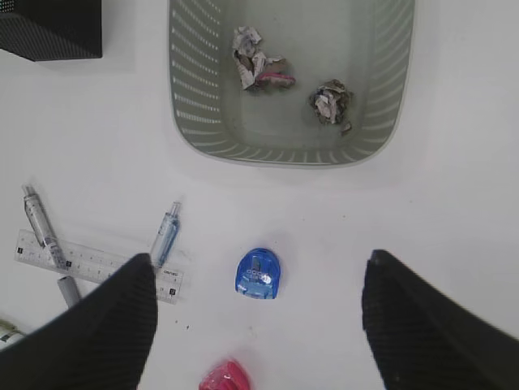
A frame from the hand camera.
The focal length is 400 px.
Should the end effector go left or right so it's aligned with the grey-green perforated plastic basket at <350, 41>? Return JSON. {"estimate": "right"}
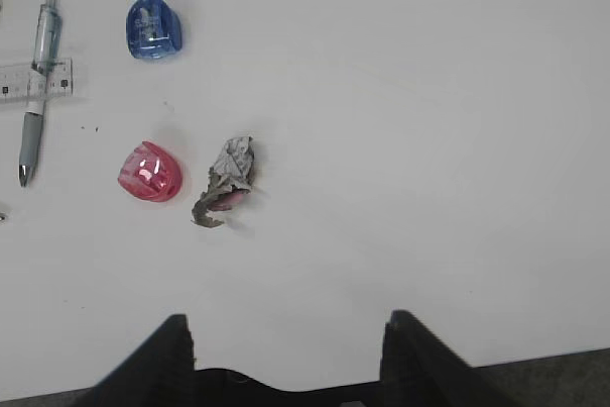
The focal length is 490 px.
Should the end effector go left or right so it's aligned with the pen at <48, 29>? Return JSON. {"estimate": "left"}
